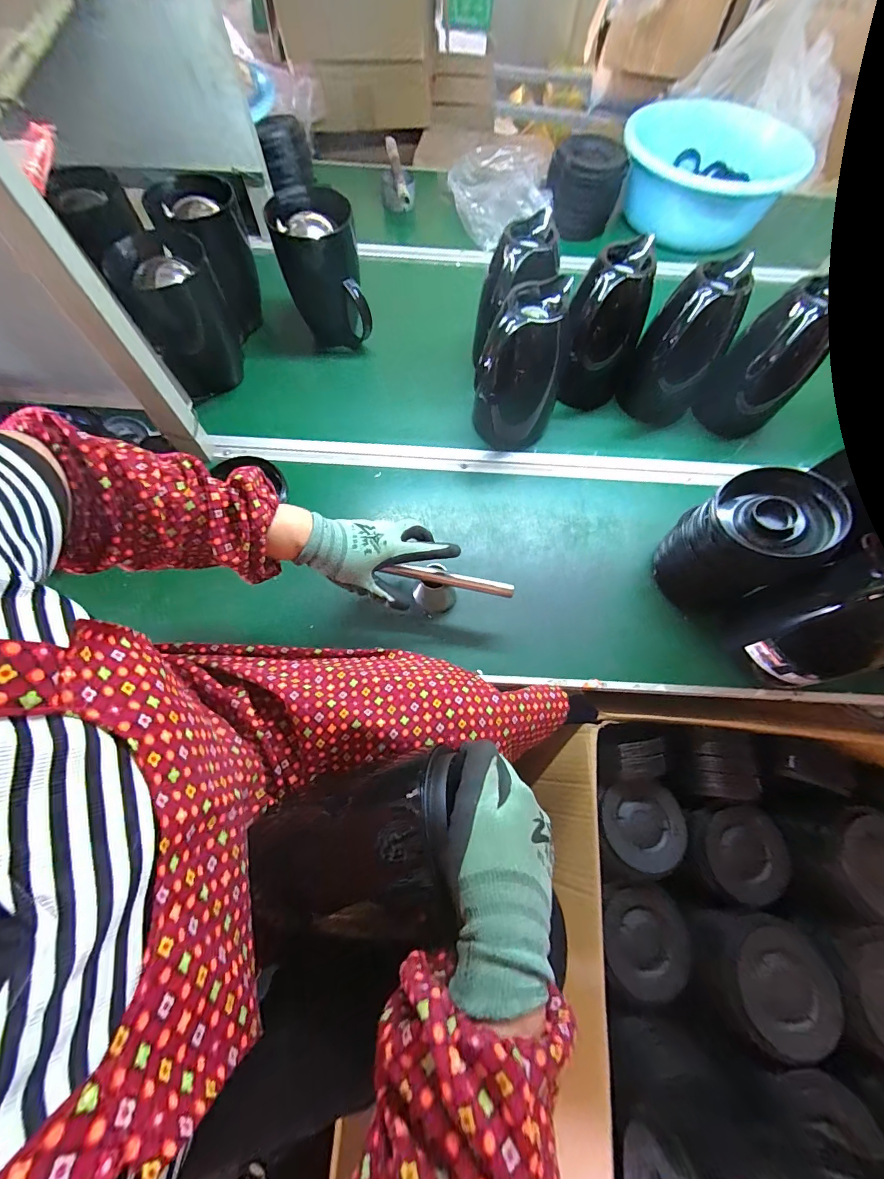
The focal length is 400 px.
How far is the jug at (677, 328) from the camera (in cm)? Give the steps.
Endpoints: (750, 250), (638, 422)
Actual size ≈ 32.2 cm
Size in the image = √((750 - 638)² + (422 - 250)²) = 205 px
Depth = focal length × actual size / size in the image = 400 × 32.2 / 205 = 62.8 cm
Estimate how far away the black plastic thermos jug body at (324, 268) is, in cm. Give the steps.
Endpoints: (316, 184), (354, 351)
Actual size ≈ 29.0 cm
Size in the image = √((354 - 316)² + (351 - 184)²) = 171 px
Depth = focal length × actual size / size in the image = 400 × 29.0 / 171 = 67.8 cm
